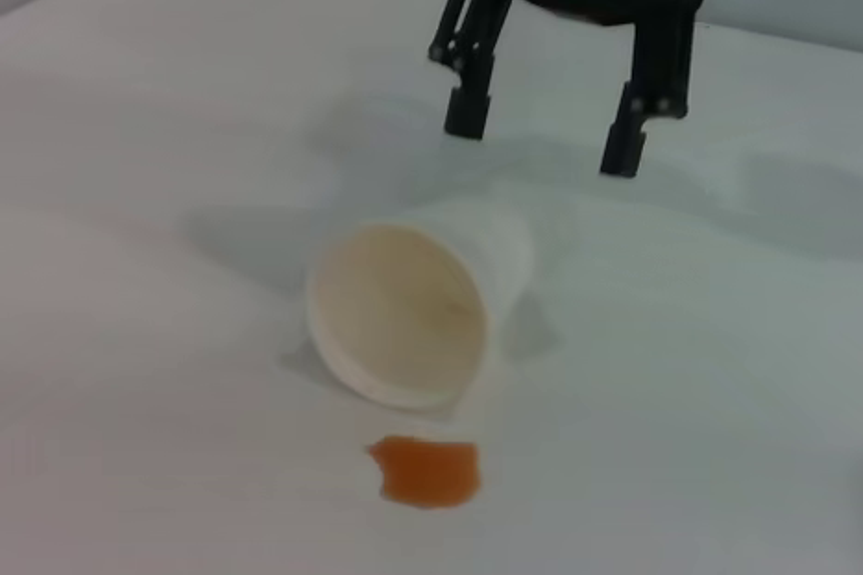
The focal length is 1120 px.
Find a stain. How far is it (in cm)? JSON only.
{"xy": [425, 476], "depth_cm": 38.6}
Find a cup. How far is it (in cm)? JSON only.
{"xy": [413, 296], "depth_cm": 41.2}
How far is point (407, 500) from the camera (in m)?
0.375
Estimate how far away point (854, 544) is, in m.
0.392
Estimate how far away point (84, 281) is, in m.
0.453
